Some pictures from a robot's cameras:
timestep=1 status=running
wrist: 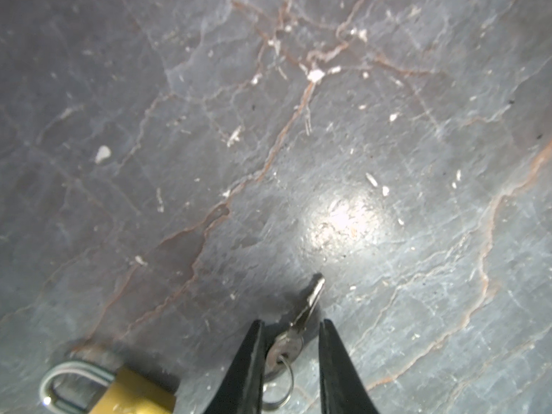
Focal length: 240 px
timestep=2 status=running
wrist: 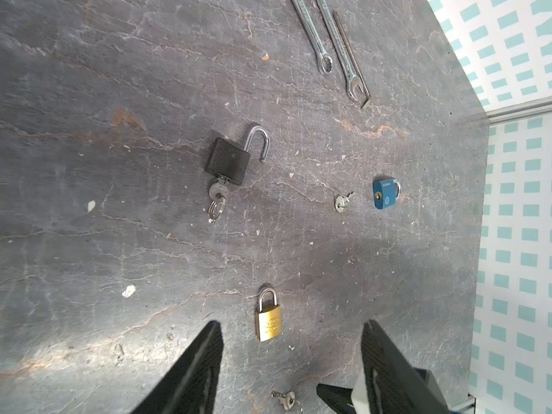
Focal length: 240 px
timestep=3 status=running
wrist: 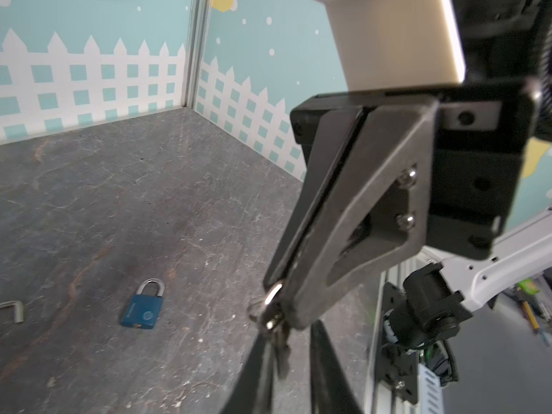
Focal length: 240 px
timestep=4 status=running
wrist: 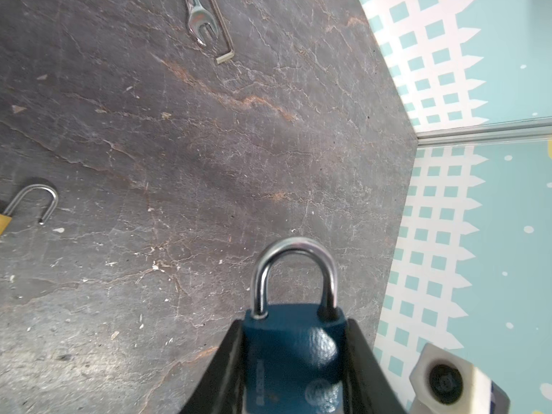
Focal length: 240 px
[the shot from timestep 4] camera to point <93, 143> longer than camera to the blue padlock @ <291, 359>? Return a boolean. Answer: true
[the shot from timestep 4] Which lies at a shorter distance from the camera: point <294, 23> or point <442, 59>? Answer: point <294, 23>
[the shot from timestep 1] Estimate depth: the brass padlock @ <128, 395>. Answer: approximately 89 mm
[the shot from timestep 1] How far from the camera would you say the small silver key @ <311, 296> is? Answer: approximately 98 mm
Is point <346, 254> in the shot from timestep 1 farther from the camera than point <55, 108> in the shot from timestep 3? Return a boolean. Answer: false
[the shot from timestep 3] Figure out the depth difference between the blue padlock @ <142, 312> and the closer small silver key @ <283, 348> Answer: approximately 236 mm
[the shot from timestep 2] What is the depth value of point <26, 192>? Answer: approximately 148 mm
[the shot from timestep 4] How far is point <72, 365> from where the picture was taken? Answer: approximately 191 mm
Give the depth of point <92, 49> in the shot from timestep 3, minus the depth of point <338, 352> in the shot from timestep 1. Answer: 438 mm
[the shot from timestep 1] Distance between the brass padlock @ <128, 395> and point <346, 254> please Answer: approximately 91 mm
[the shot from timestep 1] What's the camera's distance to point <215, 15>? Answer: approximately 72 mm
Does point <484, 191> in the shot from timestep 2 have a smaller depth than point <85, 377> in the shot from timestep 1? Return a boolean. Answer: false
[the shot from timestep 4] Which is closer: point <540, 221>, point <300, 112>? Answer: point <300, 112>
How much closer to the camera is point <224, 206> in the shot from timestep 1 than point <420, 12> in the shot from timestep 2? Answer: 334 mm
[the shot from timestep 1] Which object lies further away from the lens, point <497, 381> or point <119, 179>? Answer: point <497, 381>
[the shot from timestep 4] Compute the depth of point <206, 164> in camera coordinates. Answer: approximately 246 mm
